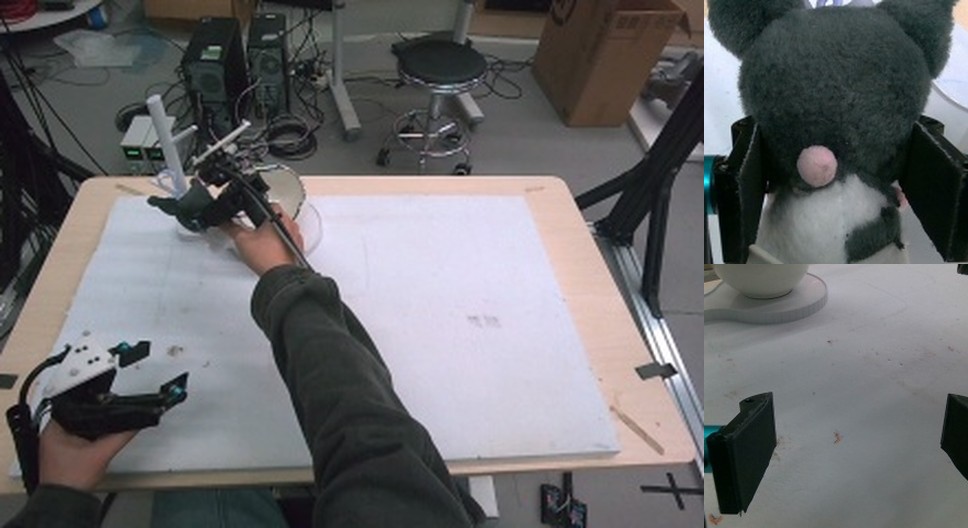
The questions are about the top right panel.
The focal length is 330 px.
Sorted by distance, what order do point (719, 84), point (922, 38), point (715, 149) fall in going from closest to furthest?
1. point (922, 38)
2. point (715, 149)
3. point (719, 84)

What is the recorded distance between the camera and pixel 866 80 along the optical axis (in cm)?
7.3

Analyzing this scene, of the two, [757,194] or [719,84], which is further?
[719,84]

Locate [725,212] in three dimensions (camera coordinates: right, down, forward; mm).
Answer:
(-24, 18, 70)

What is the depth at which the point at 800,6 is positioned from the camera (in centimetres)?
8.5

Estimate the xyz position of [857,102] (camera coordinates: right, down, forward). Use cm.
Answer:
(0.5, -0.6, 7.2)

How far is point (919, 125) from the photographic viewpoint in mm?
86

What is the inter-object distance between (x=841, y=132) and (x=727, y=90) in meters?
0.213

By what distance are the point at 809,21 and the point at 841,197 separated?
0.041 m

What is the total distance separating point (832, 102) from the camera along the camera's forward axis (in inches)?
2.79

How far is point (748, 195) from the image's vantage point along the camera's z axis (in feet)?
0.237

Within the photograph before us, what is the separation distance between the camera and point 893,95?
0.077 metres

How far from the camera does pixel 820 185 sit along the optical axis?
67mm

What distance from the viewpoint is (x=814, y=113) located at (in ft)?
0.233

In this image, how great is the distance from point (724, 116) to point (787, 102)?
0.644 ft

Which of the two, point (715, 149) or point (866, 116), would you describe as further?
point (715, 149)

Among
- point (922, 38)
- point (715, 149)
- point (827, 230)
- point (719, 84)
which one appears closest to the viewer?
point (827, 230)

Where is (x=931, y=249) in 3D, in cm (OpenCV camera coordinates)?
(5.4, 6.8, 19.5)

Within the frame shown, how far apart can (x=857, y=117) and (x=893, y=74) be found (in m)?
0.013

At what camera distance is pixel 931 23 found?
92 mm

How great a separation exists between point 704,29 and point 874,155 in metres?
0.271

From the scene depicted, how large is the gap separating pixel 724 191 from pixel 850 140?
0.030 metres
